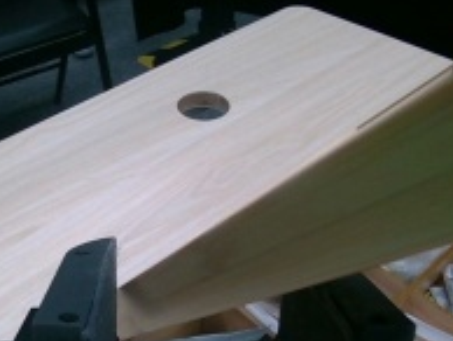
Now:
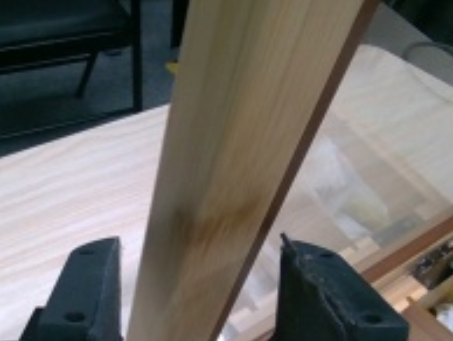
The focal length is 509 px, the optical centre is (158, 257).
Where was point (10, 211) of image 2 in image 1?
out of view
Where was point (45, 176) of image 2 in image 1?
[3, 168]
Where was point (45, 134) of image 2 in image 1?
hidden
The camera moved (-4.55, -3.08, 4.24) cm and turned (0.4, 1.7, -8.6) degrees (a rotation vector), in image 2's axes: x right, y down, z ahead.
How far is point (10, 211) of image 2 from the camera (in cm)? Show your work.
Match in image 1: out of view, so can't triangulate
Depth by eye ≈ 35.1 cm
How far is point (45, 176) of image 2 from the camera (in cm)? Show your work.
Match in image 1: (3, 168)
Lens distortion: small
Corrected for the turn = (3, 168) rotated by (-0.4, -1.7, 8.6) degrees = (2, 147)
Disparity in x = 2 - 45 = -43 px
Pixels from centre = 2 - 158 = -156 px
Depth = (focal length * move right - pixels from centre * move ahead) / disparity = (509 * (-4.55) - (-156) * 4.24) / (-43) = (-2315.95 - (-661.44)) / (-43) = -1654.51 / (-43) = 38.5 cm
